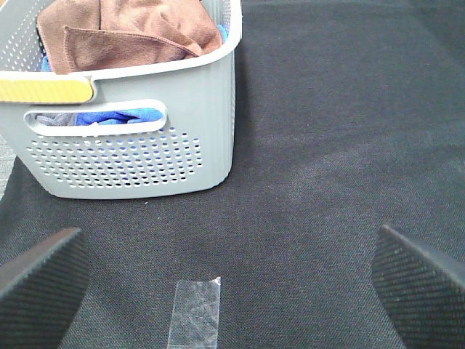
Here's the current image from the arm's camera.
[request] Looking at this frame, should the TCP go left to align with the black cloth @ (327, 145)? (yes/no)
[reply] No.
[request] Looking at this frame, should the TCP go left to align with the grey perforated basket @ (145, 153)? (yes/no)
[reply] Yes.
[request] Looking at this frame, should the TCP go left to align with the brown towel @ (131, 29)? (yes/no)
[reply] Yes.
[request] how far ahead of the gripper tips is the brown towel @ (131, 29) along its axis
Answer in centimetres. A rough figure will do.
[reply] 41 centimetres.
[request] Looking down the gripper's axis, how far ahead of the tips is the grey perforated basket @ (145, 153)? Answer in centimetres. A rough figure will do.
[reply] 24 centimetres.
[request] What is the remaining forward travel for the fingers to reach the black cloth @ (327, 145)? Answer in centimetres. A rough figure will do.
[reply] 35 centimetres.
